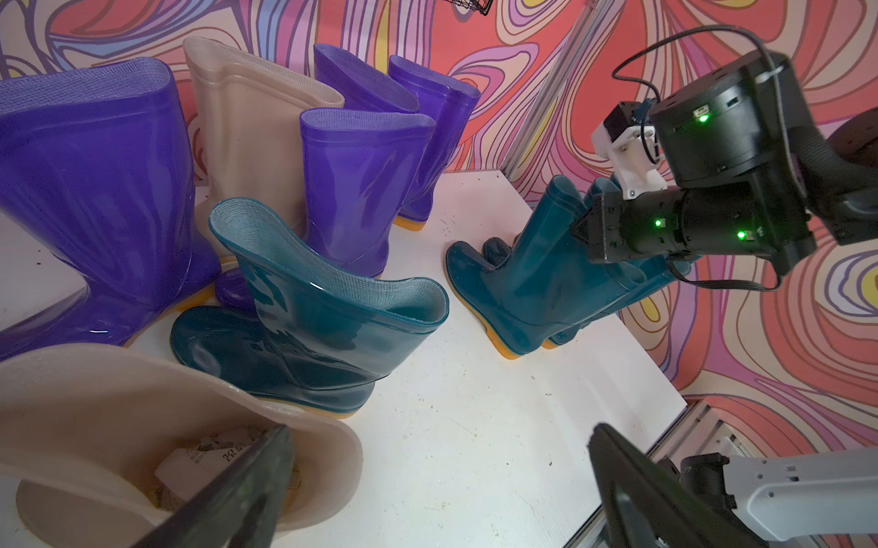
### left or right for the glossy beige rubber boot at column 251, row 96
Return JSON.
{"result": "left"}

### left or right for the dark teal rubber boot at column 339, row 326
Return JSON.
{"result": "left"}

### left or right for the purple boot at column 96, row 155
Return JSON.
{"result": "left"}

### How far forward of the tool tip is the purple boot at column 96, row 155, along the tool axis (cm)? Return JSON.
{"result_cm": 18.8}

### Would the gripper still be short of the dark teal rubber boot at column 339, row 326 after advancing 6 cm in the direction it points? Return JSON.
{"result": true}

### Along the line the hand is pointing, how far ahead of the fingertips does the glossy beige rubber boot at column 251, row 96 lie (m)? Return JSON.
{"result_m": 0.316}

